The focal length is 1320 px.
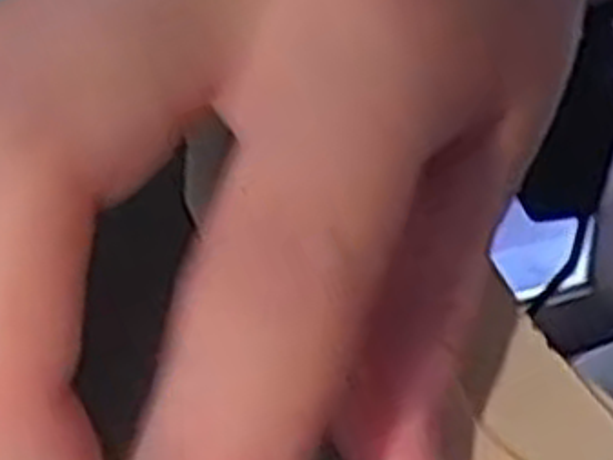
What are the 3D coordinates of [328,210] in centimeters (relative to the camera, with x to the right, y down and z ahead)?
(0.2, -0.2, 13.9)

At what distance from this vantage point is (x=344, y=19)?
15.6cm

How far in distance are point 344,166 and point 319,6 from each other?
2.6 centimetres

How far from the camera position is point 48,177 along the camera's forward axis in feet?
0.458

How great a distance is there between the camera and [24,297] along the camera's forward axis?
141mm

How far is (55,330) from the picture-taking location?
14.3cm

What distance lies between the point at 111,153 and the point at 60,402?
2.8cm

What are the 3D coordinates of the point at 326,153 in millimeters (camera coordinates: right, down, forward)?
(2, -8, 141)

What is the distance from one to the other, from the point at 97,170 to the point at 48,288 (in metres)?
0.014

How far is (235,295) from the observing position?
0.135 meters

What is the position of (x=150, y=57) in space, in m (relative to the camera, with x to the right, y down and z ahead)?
(-0.018, -0.020, 0.149)

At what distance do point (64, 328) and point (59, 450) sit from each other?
0.047 ft

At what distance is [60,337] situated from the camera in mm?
144

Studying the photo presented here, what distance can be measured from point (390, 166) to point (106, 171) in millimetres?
31

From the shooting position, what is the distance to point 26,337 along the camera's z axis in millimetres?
142

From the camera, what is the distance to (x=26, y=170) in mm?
139

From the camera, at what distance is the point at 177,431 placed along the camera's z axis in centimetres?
13.2
